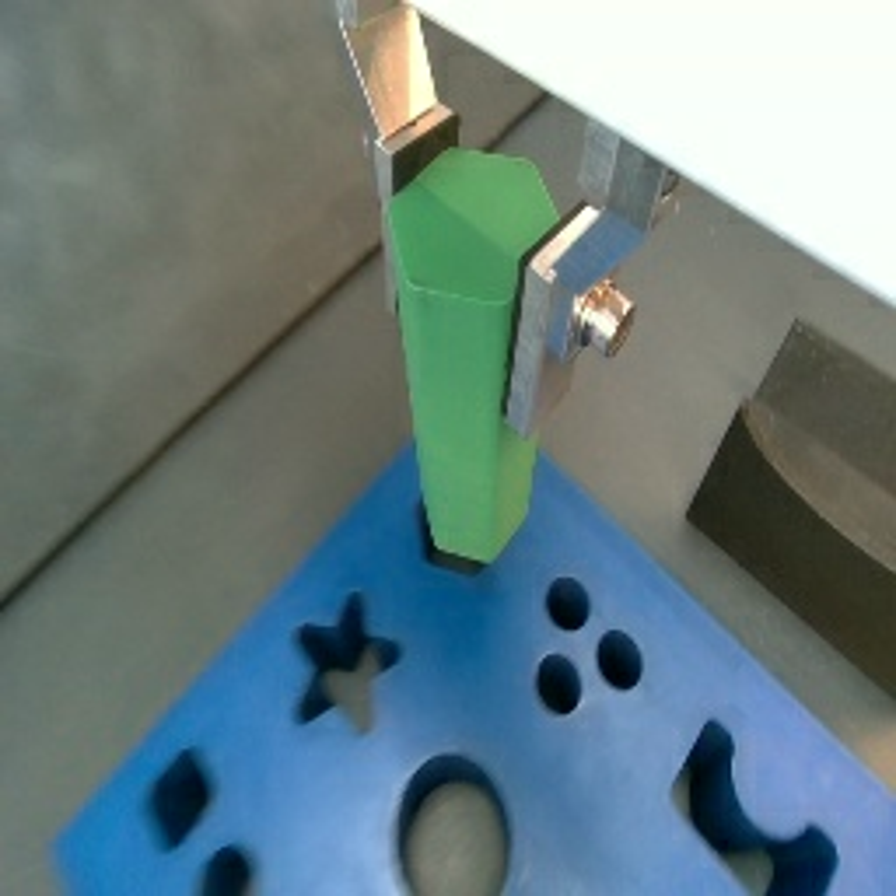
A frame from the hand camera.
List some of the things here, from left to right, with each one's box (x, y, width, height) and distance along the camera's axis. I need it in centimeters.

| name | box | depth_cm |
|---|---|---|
| blue shape sorter board | [56, 452, 840, 444] | 21.0 |
| dark brown block | [690, 322, 206, 374] | 24.1 |

